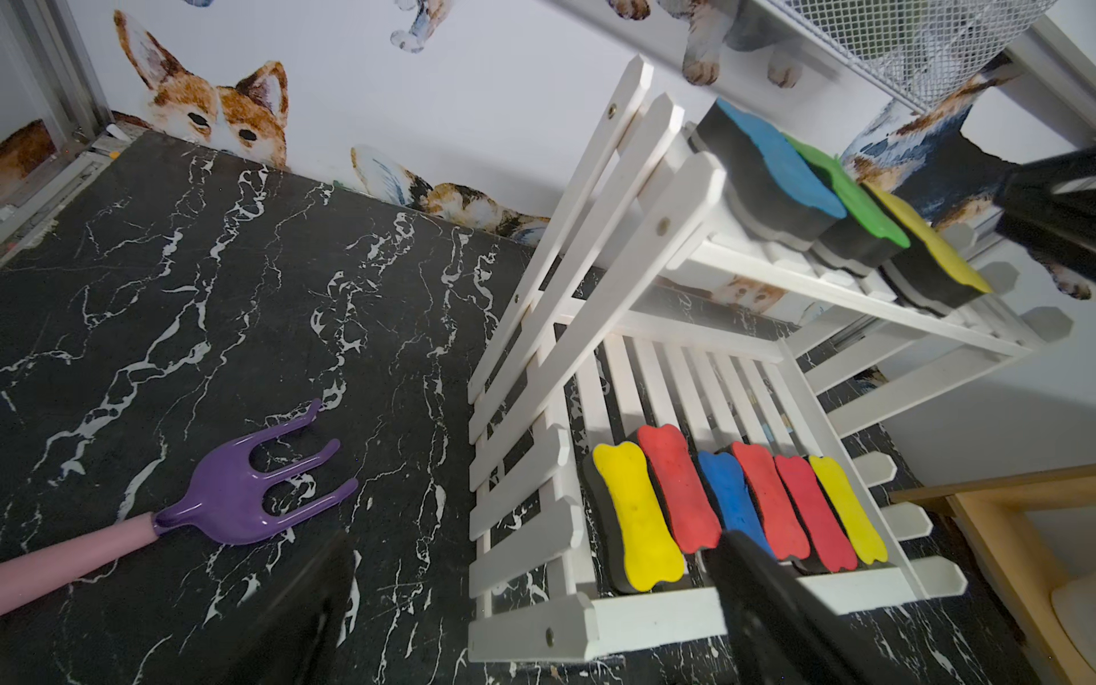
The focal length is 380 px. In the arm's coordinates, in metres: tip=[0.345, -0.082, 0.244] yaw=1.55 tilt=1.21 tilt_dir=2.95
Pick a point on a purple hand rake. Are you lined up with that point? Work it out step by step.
Purple hand rake: pixel (261, 486)
Spot straight below the gripper: (399, 633)
Gap right in the picture ≈ -0.112 m
Gap up in the picture ≈ 0.076 m
Picture right, in the arm's axes = (cos(yaw), sin(yaw)) = (cos(1.55), sin(1.55)) = (0.021, 1.000)
Picture up, in the arm's axes = (-sin(yaw), cos(yaw)) = (-1.000, 0.021)
Move = gap right * picture right + gap up * picture up = -0.112 * (0.021, 1.000) + 0.076 * (-1.000, 0.021) = (-0.078, -0.110) m
New position = tip + move = (0.345, -0.082) + (-0.078, -0.110) = (0.267, -0.192) m
Length of the move = sqrt((-0.078)^2 + (-0.110)^2) = 0.135 m
Lined up (within 0.02 m)? 0.135 >= 0.02, so no
